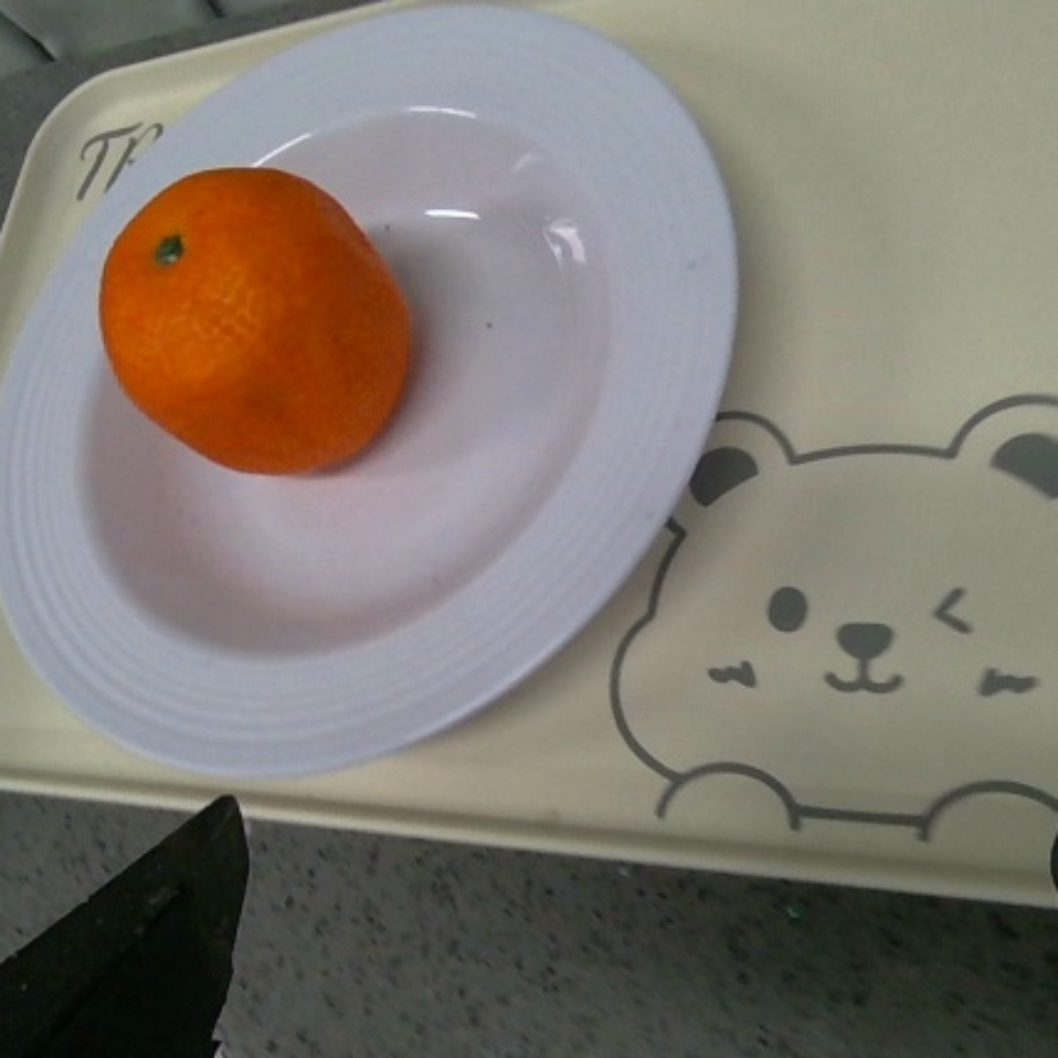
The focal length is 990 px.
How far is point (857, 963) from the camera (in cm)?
19.9
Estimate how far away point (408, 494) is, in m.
0.27
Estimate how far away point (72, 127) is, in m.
0.39
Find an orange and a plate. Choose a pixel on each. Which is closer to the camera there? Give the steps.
Orange: at (255, 319), depth ≈ 22.2 cm
Plate: at (242, 627), depth ≈ 25.9 cm
Comparison: 22.2 < 25.9
Closer to the camera: orange
